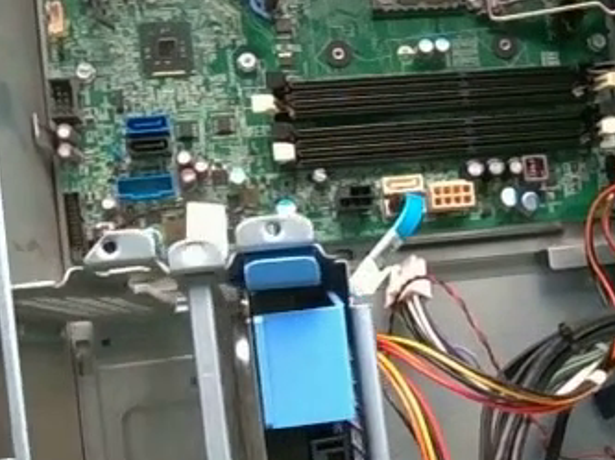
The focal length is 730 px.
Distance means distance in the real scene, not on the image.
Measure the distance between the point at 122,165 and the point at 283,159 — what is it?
0.067 metres

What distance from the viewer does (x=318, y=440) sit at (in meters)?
0.167

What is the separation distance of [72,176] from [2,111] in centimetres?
5.0

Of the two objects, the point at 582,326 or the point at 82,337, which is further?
the point at 82,337

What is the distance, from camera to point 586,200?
0.326 metres

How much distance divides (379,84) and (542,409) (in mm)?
153

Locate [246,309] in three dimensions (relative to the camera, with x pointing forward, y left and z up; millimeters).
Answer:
(171, 14, -19)

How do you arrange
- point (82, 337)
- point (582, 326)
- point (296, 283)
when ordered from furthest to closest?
point (82, 337), point (582, 326), point (296, 283)

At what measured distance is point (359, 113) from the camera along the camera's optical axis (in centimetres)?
31.8

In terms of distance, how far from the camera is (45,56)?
1.040 feet

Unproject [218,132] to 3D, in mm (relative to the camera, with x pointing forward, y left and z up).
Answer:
(314, 36, 40)

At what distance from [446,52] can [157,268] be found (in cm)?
19.7

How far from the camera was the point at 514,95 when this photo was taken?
0.326m

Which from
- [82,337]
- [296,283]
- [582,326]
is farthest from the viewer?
[82,337]

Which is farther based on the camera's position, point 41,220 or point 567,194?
point 567,194

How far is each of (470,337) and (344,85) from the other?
12.3 cm

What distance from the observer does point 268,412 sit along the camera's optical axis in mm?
161

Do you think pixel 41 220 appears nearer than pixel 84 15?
Yes

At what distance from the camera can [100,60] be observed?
318mm

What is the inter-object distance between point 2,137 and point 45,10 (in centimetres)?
8.6

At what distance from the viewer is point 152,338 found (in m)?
0.316

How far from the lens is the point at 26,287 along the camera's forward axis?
0.537ft

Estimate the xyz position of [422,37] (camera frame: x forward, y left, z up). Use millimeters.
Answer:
(330, -51, 84)
